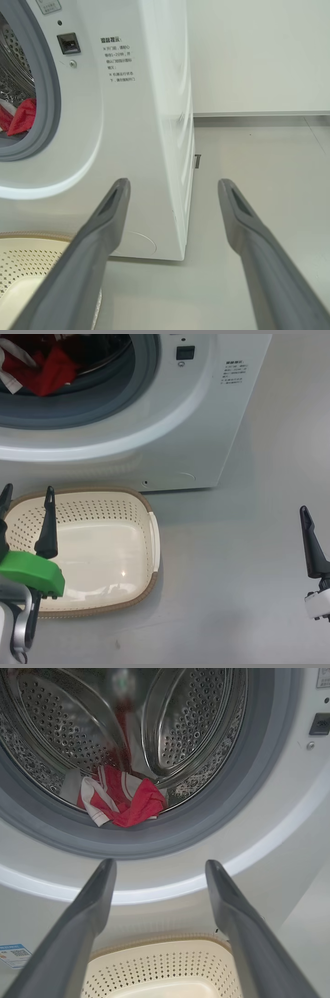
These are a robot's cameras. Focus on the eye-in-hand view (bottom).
Estimate how far from the lens the surface at (x=38, y=687) is. (in centimetres)
roughly 47.2 cm
Which object lies further away from the lens, the steel drum at (x=183, y=728) or the surface at (x=11, y=820)?
the steel drum at (x=183, y=728)
Which is at less depth: the surface at (x=278, y=752) or the surface at (x=159, y=708)?
the surface at (x=278, y=752)
The steel drum at (x=183, y=728) from the surface at (x=11, y=820), distance in centimetres?
roughly 42.4 cm
Depth of the surface at (x=222, y=845) from the viewer in centimetres?
roughly 30.9 cm
Can you tell how far the surface at (x=253, y=801) is from the camera in centimetres?
roughly 26.9 cm
how far is it the surface at (x=253, y=801) to the surface at (x=278, y=752)
(in centimetres)
roughly 6.0 cm
